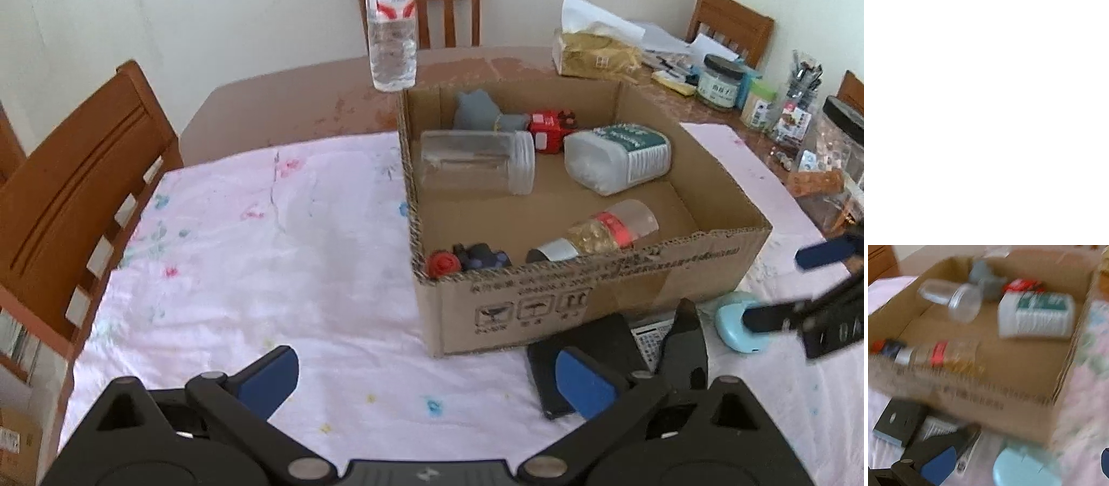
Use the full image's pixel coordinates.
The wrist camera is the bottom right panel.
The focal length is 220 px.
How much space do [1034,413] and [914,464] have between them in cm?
8.7

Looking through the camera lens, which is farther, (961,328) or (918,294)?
(918,294)

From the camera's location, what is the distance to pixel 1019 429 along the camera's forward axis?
177 millimetres

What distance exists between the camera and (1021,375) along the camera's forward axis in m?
0.236

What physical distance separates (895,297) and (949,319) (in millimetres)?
87

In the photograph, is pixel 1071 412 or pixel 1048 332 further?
pixel 1048 332

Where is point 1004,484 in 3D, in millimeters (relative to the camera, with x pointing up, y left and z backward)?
(-95, -10, -164)

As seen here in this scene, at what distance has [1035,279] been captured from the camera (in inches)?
13.03

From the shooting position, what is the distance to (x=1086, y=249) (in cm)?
52.4

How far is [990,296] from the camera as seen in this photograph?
0.326 metres

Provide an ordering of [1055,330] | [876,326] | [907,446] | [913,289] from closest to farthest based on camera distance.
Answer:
[907,446] < [1055,330] < [876,326] < [913,289]

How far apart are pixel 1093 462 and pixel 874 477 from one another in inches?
7.12

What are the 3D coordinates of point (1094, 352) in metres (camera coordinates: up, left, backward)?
(0.020, -0.133, -0.264)

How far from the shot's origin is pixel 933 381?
0.177m

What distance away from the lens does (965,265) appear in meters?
0.366

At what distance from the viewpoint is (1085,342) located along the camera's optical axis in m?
0.278

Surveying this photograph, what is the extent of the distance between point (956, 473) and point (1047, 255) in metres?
0.511

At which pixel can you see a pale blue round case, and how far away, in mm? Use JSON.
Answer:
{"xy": [1027, 481], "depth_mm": 159}
